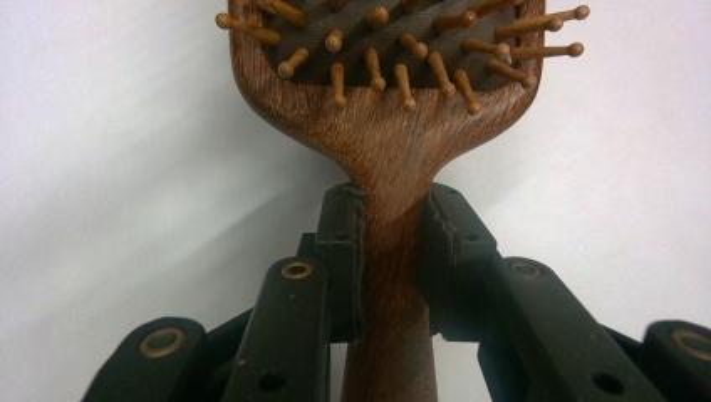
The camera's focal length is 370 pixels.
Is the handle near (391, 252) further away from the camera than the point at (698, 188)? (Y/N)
N.

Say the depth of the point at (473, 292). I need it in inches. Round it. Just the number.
3

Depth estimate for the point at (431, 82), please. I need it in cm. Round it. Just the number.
8

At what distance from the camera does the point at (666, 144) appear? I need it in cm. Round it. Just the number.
17

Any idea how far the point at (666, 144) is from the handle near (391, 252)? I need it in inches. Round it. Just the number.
6

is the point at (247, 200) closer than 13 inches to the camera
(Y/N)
Y.

